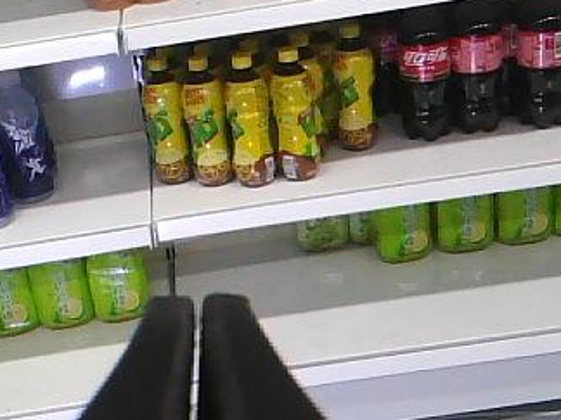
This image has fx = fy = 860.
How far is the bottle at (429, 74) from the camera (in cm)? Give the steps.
Real size ≈ 7.3 cm
Edge pixels: (400, 74), (449, 74)
Size in the image = 449 − 400 = 49 px
Distance from the camera = focal length × real size / size in the image = 860 × 7.3 / 49 = 128.1 cm
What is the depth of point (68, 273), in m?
1.437
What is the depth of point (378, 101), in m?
1.415
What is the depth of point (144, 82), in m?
1.312
